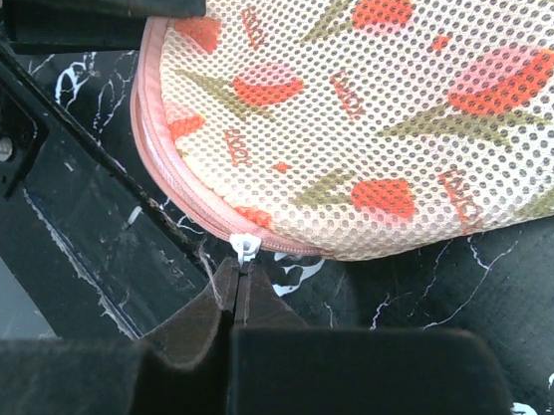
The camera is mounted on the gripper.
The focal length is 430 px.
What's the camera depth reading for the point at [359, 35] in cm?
That's 16.5 centimeters.

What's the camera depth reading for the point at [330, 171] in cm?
That's 15.4 centimeters.

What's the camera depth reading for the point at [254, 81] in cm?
That's 17.3 centimeters.

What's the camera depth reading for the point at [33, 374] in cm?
That's 3.1 centimeters.

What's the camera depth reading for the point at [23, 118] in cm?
That's 32.9 centimeters.

